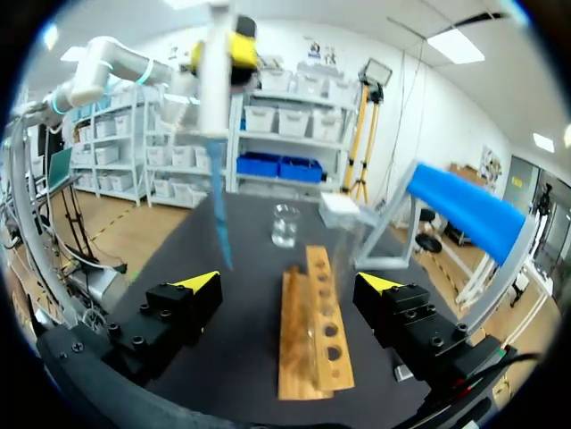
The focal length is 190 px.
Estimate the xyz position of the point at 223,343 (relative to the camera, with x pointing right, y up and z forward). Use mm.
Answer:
(-96, -197, 211)

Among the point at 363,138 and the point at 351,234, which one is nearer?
the point at 351,234

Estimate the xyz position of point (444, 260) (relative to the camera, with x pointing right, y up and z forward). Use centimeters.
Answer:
(200.1, -66.8, 174.3)

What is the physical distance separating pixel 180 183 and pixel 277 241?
1.984m

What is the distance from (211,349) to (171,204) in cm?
223.7

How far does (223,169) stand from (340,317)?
1.932 meters

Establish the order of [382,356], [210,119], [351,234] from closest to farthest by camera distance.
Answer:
[210,119] < [351,234] < [382,356]

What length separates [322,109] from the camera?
188.9 centimetres

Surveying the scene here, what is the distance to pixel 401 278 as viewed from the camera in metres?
0.382

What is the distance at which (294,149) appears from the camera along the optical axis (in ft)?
7.554

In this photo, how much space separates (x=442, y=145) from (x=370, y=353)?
333.1cm

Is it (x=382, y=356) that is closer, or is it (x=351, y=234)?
(x=351, y=234)

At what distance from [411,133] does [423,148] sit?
13.06 inches

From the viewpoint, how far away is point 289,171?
177.2 cm

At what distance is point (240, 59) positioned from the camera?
0.389 ft

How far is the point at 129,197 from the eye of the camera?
1.921 m

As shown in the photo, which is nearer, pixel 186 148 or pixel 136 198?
pixel 186 148

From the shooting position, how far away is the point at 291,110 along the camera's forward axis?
77.54 inches

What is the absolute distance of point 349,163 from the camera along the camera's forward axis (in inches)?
67.40

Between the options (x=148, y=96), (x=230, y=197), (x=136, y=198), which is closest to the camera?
(x=230, y=197)

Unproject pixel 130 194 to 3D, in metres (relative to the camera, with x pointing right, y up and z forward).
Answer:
(-2.238, 0.200, 1.951)

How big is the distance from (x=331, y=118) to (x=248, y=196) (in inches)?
48.41

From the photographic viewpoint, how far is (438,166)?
2.339m
